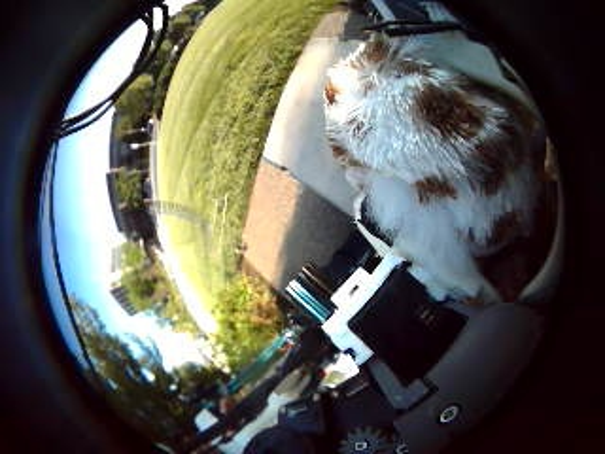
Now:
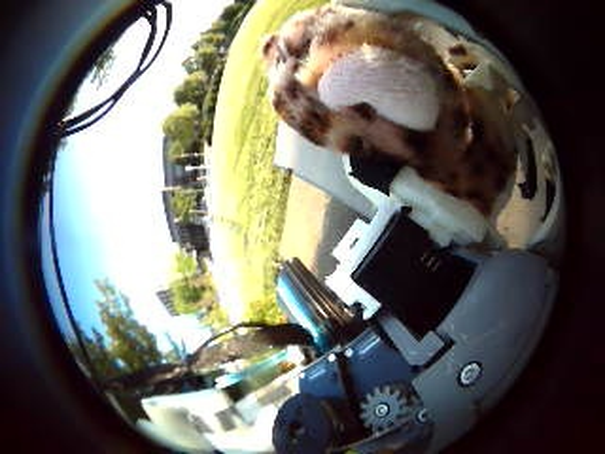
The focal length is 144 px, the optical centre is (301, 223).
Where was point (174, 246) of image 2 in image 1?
[121, 237]
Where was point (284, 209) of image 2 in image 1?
[249, 195]
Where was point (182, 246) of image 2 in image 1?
[129, 236]
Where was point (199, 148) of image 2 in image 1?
[147, 122]
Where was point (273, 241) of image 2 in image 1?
[235, 227]
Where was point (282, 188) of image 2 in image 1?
[248, 173]
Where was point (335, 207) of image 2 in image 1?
[308, 197]
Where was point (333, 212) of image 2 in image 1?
[305, 202]
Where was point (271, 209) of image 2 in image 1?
[233, 194]
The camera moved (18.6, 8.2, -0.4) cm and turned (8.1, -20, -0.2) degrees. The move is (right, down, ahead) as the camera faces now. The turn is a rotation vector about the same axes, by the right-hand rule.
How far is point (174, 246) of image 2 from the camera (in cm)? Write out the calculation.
Match in image 1: (121, 237)
Lens distortion: too large to triangulate
Estimated depth ≈ 550.5 cm
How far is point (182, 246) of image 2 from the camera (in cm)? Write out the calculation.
Match in image 1: (129, 236)
Lens distortion: too large to triangulate
Estimated depth ≈ 552.6 cm
